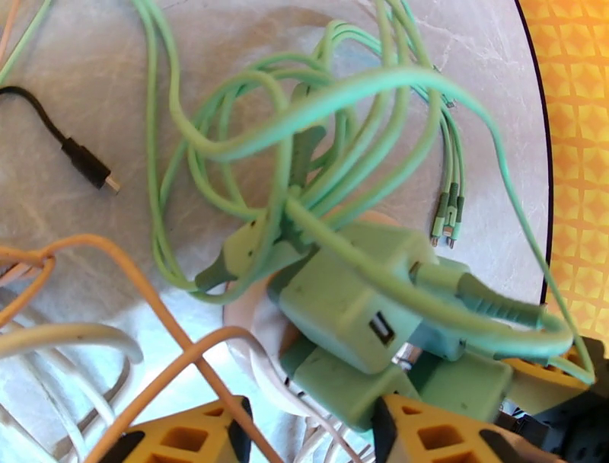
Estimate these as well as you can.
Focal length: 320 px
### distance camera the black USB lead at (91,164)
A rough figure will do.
It's 9 cm away.

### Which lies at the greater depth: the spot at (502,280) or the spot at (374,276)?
The spot at (502,280) lies farther out.

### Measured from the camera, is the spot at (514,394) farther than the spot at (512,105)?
no

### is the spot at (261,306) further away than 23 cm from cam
no

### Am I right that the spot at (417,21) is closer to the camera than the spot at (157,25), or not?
no

